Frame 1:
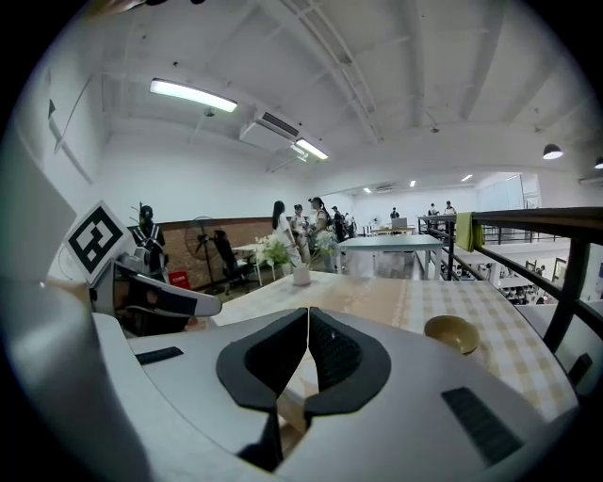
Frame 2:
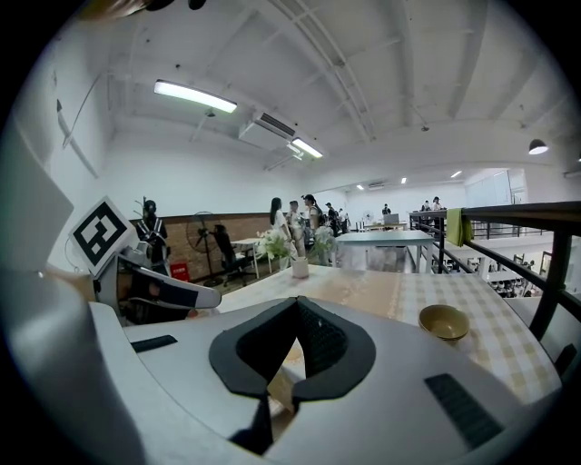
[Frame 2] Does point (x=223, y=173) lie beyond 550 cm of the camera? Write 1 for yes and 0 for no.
0
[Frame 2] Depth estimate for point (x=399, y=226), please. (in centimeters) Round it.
Its depth is about 290 cm.
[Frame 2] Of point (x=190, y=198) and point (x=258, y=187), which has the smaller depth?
point (x=190, y=198)
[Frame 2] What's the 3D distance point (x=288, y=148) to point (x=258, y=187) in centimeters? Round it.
I get 130 cm.
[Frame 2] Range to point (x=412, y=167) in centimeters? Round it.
Roughly 275 cm from the viewpoint.
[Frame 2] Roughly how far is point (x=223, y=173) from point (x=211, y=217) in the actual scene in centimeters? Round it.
Around 105 cm.
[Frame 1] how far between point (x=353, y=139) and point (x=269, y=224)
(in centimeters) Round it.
About 326 cm apart.
